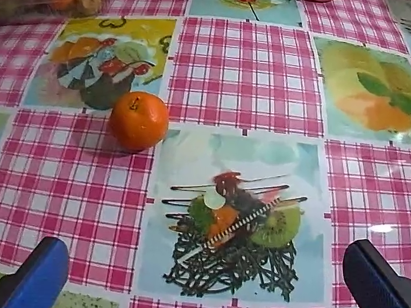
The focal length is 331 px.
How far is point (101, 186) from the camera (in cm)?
21.4
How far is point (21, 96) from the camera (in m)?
0.249
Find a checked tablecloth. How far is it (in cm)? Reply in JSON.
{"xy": [245, 64], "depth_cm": 27.1}
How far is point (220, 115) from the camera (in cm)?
24.6
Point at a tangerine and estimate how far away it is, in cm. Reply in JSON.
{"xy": [138, 121], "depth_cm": 20.7}
